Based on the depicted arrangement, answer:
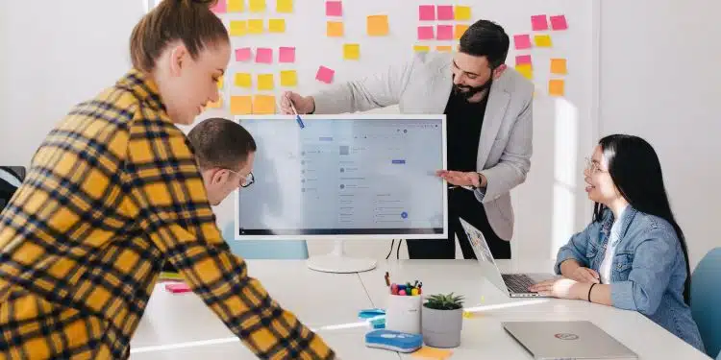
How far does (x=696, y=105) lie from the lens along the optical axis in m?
3.90

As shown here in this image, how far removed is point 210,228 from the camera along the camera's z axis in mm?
1129

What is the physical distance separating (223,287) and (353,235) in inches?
48.9

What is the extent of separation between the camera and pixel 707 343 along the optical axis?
203 cm

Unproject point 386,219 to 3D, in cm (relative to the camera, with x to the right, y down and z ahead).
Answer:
(8, 12, 237)

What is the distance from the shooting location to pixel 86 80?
378 cm

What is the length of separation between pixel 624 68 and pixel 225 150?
2531mm

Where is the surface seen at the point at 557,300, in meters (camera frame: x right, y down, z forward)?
(0.50, 0.30, 2.03)

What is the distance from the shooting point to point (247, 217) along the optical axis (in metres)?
2.34

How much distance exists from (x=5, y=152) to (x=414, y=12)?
6.69 feet

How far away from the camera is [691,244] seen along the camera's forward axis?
3.96m

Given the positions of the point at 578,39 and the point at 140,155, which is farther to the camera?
the point at 578,39

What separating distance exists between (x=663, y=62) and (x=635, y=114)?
11.3 inches

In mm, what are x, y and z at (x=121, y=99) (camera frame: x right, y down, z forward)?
(-337, -114, 1131)

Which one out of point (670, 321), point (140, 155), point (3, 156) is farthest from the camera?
point (3, 156)

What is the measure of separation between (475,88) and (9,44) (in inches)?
91.3

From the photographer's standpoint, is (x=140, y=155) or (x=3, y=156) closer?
(x=140, y=155)

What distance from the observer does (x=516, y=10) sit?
3.81 meters

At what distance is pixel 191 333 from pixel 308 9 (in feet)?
7.79

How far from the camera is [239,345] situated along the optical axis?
62.9 inches

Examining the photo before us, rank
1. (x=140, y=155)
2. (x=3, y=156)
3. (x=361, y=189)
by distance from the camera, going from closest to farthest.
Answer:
(x=140, y=155)
(x=361, y=189)
(x=3, y=156)

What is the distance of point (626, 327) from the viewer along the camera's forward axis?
69.1 inches

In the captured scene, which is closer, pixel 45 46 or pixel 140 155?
pixel 140 155
